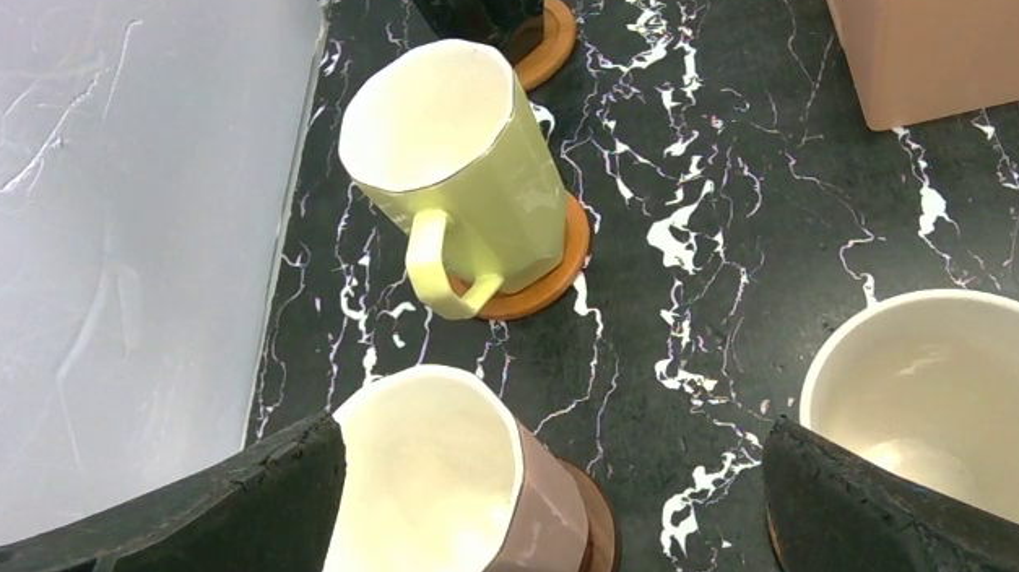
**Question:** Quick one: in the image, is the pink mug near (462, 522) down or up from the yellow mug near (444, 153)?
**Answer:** Down.

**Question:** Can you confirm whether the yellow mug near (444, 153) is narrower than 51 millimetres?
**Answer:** No.

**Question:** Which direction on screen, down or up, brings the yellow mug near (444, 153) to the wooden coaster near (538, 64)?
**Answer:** Up.

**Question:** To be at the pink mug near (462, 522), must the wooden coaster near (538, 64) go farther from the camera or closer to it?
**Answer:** Closer.

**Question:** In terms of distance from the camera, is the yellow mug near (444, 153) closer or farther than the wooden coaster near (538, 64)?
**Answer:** Closer.

